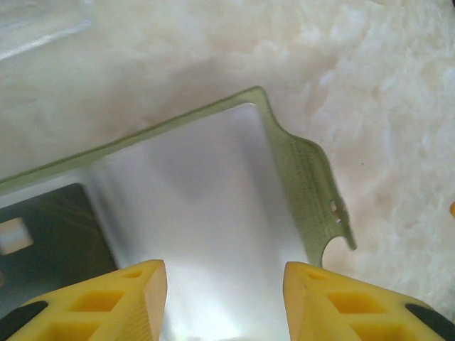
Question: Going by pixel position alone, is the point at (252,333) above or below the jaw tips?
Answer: In the 2D image, the point at (252,333) is below the jaw tips.

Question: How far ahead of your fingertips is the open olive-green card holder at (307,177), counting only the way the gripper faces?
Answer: Estimated 0.091 m.

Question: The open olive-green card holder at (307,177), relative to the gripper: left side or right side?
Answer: Right, no doubt.

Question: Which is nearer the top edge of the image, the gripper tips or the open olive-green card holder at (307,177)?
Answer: The open olive-green card holder at (307,177) is nearer the top of the image than the gripper tips.

